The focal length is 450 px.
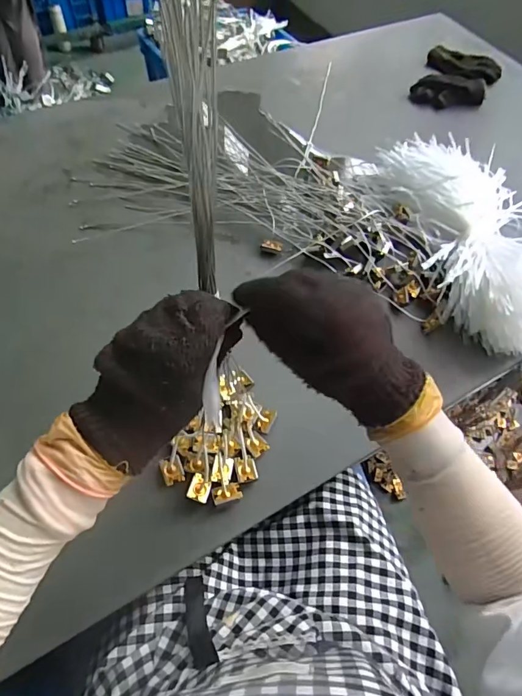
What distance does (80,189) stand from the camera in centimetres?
89.0

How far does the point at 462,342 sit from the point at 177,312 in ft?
1.946

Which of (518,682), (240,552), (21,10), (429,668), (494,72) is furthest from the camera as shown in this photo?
(21,10)

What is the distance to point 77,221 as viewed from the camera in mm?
823

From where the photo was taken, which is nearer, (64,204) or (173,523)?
(173,523)

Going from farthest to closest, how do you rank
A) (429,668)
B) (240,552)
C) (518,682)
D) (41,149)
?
1. (41,149)
2. (240,552)
3. (429,668)
4. (518,682)

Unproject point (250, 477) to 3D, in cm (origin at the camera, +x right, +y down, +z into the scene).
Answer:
(-1.4, 17.2, 59.5)

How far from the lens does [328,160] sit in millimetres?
976

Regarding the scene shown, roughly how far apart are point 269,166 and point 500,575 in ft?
2.687

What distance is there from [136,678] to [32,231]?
700 millimetres

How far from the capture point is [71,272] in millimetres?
770

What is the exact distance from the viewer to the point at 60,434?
31.0 centimetres

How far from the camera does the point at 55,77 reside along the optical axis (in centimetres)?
136.4

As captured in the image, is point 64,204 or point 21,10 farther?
point 21,10

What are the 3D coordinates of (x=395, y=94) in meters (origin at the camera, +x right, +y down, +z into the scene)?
(0.348, -0.656, 1.160)

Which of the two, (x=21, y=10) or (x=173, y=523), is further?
(x=21, y=10)

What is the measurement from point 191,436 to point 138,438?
0.978ft

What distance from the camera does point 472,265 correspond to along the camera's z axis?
0.717 metres

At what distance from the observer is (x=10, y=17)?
1.993 meters

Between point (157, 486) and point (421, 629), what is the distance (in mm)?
374

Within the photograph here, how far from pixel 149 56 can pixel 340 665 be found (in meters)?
1.766

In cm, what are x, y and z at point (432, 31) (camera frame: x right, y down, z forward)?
(54.8, -101.2, 143.0)

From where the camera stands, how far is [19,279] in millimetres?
733
